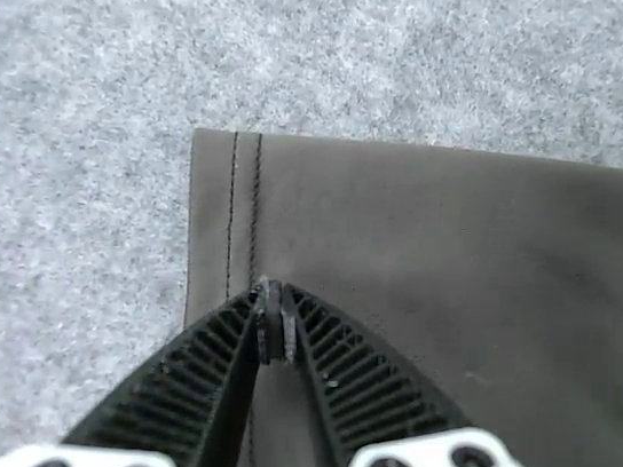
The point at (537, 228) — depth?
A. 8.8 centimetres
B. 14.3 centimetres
B
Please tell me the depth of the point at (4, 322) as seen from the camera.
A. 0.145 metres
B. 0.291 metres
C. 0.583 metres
A
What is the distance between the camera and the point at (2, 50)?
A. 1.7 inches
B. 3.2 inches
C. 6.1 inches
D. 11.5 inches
C
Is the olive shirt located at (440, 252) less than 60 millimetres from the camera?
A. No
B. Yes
A
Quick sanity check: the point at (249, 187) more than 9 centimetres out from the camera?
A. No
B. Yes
B
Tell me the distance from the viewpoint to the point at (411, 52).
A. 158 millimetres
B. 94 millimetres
A
